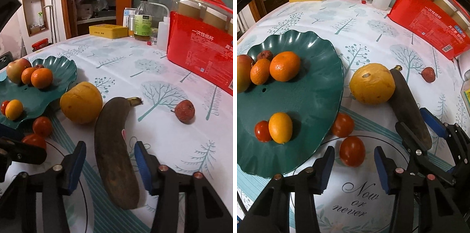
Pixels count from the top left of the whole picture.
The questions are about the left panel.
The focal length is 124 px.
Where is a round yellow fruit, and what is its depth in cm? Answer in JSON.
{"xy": [81, 103], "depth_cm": 13.5}
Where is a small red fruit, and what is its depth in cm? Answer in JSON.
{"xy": [185, 111], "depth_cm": 15.1}
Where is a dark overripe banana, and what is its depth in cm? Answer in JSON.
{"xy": [113, 134], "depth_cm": 12.1}
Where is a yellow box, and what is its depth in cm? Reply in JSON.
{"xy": [108, 31], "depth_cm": 44.8}
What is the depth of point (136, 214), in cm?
8.9
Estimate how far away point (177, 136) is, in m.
0.15
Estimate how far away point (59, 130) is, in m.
0.16
